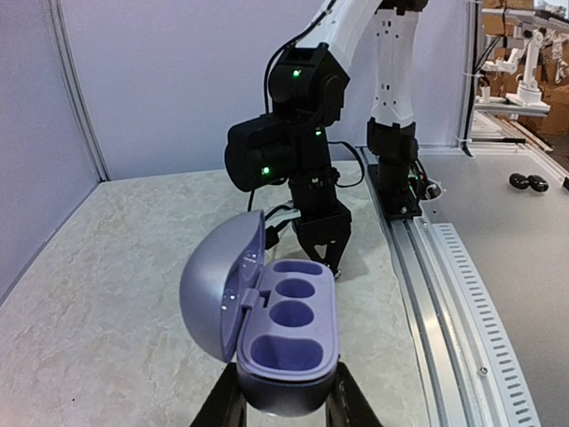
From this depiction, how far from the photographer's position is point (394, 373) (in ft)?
1.005

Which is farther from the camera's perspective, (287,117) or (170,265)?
(170,265)

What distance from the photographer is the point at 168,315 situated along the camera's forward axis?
0.408m

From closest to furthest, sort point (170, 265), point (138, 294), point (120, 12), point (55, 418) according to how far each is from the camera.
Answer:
point (55, 418) → point (138, 294) → point (170, 265) → point (120, 12)

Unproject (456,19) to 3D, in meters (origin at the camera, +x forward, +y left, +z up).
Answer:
(0.569, -0.398, 0.450)

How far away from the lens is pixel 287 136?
33.3 centimetres

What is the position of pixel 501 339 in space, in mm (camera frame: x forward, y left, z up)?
(308, -267, -155)

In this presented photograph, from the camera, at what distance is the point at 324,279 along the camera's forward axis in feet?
0.351

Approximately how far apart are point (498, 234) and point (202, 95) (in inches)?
27.69

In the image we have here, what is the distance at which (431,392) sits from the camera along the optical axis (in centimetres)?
27.8

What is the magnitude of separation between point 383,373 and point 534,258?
12.93 inches

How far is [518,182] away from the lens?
1.843ft

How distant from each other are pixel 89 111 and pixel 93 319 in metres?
0.625

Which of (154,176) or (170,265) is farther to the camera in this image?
(154,176)

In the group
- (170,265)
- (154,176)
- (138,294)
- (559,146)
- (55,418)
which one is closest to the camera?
(55,418)

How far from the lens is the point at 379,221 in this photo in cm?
53.3

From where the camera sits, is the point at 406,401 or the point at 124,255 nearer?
the point at 406,401

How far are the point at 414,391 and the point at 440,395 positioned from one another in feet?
0.099

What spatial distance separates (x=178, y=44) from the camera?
65.0 centimetres

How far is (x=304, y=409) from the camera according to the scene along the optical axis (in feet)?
0.235

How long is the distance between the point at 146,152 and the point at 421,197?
2.319 feet

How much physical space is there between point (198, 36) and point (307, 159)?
1.634 feet

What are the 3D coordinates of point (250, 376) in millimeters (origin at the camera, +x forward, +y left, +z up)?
(69, 8, -39)
